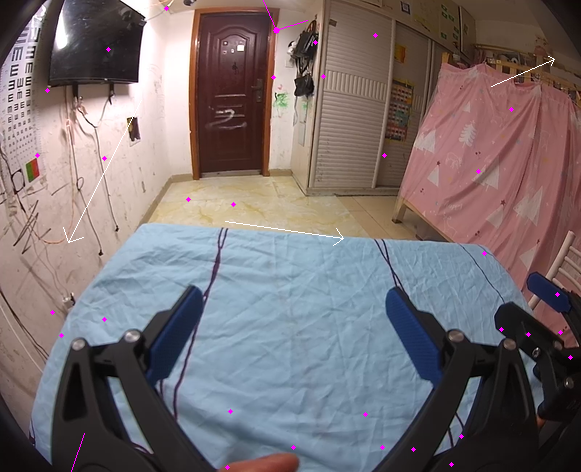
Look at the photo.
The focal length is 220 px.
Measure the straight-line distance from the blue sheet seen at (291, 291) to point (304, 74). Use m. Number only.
2.05
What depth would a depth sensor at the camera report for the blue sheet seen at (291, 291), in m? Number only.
0.21
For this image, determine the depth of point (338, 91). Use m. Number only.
1.69
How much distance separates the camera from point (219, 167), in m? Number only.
2.46
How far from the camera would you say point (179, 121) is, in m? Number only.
2.00
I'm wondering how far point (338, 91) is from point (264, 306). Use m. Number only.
2.03
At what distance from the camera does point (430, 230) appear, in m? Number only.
1.65
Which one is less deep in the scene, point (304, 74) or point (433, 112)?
point (433, 112)
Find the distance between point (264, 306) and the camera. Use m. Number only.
0.19
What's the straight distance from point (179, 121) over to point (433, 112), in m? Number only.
2.45
